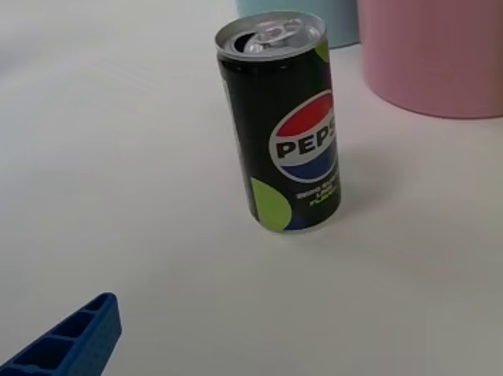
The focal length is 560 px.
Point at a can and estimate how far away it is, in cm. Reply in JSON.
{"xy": [279, 90], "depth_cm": 24.4}
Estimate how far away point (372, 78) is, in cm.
39.9
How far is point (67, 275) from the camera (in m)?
0.283
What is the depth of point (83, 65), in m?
0.490
